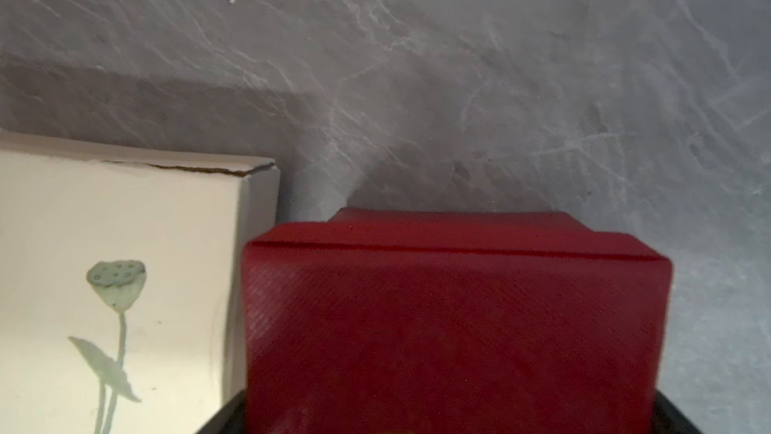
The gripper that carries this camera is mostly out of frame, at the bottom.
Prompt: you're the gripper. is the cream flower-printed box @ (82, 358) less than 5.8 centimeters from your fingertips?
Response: No

